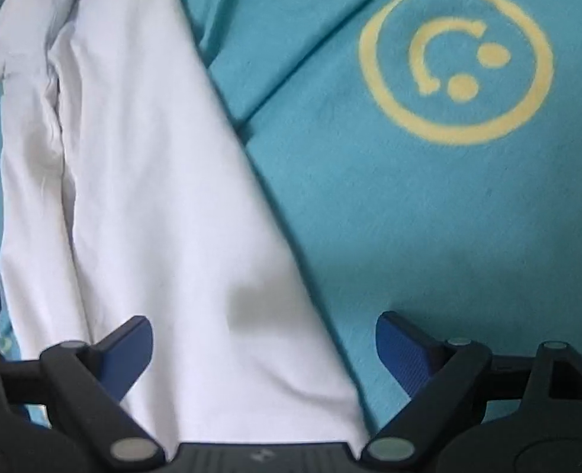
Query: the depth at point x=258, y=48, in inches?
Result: 7.9
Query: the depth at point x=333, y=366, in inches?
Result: 6.5
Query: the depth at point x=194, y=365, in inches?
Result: 7.9
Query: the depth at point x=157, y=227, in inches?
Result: 8.6
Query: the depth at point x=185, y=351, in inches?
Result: 8.0
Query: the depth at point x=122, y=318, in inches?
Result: 8.8
